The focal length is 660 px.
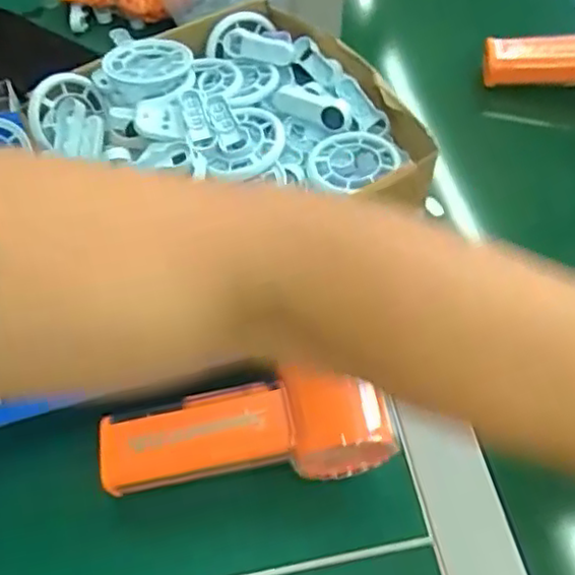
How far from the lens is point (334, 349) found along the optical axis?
0.707ft

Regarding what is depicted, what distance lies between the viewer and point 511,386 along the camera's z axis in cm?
21.3

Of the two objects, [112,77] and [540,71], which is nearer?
[112,77]

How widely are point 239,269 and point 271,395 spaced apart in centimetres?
18.1

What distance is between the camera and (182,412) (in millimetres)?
360

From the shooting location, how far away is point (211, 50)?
1.462ft

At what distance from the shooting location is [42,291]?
182 mm

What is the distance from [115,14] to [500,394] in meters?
0.510

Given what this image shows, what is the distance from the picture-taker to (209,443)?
351 mm

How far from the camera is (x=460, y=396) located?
0.749ft

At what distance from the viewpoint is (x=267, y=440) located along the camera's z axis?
35.0 centimetres

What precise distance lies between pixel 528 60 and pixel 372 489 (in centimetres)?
35.1

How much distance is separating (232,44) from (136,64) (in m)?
0.067

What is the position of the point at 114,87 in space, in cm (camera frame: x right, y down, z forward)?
(-11.4, -13.2, 42.7)

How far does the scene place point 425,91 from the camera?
98.6 centimetres

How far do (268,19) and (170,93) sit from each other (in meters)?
0.098

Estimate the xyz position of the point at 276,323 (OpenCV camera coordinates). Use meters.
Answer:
(-0.003, 0.010, 0.201)

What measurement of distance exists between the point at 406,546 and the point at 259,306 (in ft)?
0.708

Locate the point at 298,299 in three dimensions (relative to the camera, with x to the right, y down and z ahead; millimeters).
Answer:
(3, 3, 198)
